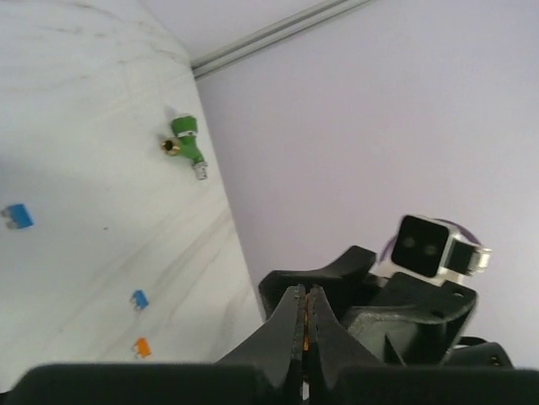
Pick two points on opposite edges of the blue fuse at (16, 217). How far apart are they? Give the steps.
Real size ≈ 2.0 cm
Endpoints: (10, 205), (22, 228)
Size in pixels = √((22 - 10)² + (228 - 205)²) = 26 px
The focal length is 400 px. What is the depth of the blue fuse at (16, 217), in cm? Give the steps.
Depth = focal length × real size / size in pixels = 400 × 2.0 / 26 = 30.8 cm
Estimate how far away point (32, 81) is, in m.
0.37
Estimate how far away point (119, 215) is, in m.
0.43
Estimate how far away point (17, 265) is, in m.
0.30
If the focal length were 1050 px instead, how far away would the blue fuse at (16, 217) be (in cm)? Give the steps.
Depth = focal length × real size / size in pixels = 1050 × 2.0 / 26 = 80.8 cm
